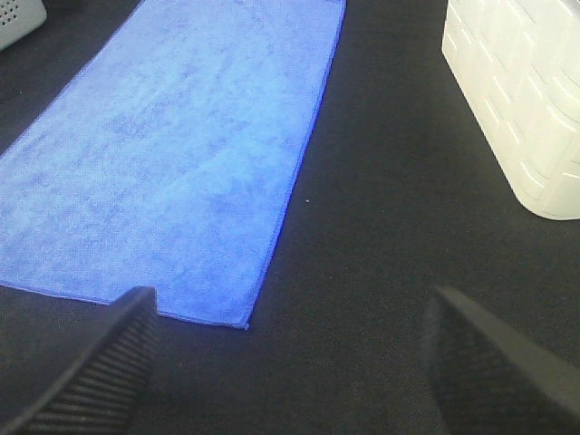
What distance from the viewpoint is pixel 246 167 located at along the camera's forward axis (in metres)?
0.490

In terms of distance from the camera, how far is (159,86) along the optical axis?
1.946 ft

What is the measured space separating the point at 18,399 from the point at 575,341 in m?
0.385

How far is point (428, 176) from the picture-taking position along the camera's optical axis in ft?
1.541

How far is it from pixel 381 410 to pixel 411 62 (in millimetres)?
454

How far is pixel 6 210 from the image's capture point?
460mm

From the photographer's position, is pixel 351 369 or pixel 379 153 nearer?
pixel 351 369

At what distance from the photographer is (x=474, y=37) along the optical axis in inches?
19.37

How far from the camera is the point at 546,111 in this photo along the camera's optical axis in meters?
0.357

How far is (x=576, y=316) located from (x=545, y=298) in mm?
25

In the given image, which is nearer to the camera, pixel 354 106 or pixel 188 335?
pixel 188 335

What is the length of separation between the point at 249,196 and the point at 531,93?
10.55 inches

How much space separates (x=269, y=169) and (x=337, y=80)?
0.599 feet

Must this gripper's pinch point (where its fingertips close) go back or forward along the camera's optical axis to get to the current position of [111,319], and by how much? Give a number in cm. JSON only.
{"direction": "back", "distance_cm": 2.5}

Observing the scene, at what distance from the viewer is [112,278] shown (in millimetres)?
402

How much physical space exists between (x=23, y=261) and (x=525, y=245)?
17.81 inches

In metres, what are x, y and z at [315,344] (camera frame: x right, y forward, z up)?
(0.020, 0.356, -0.112)

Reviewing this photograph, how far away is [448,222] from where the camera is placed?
428mm

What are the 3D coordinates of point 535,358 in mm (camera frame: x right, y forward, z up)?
(44, 83, -28)

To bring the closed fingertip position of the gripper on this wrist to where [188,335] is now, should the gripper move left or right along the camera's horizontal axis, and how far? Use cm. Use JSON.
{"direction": "left", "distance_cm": 8.2}

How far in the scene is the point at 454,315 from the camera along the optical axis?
10.2cm

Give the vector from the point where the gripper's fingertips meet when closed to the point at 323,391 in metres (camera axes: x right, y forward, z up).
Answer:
(0.024, 0.213, -0.107)

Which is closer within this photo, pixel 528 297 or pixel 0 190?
pixel 528 297

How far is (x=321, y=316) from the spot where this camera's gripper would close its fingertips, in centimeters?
26.0

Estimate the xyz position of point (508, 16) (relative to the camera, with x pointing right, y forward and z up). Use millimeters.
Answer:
(194, 406, 164)
